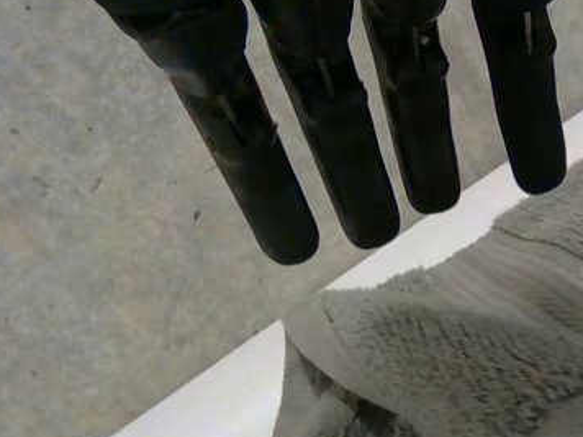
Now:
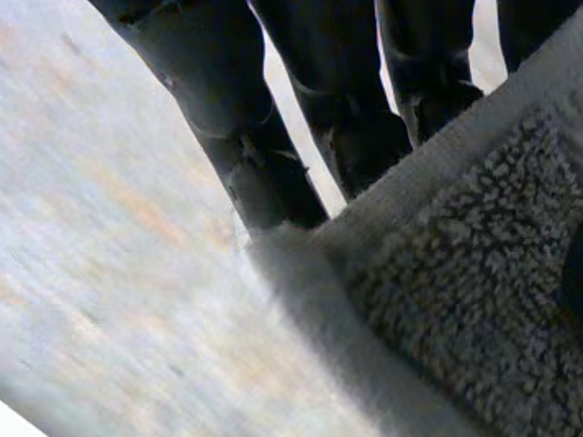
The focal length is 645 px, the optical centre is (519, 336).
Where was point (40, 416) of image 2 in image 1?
out of view
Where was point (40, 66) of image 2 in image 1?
out of view
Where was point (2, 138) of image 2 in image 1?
out of view
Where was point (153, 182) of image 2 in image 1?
out of view
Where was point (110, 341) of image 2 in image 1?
out of view
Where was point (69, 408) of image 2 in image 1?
out of view
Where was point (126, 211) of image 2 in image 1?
out of view
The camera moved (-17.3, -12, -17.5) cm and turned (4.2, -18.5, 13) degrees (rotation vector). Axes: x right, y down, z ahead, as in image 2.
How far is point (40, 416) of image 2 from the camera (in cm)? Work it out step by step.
In image 1: out of view, so can't triangulate
Depth ≈ 61.1 cm
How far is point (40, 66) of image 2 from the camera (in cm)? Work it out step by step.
In image 1: out of view, so can't triangulate
Depth ≈ 59.0 cm
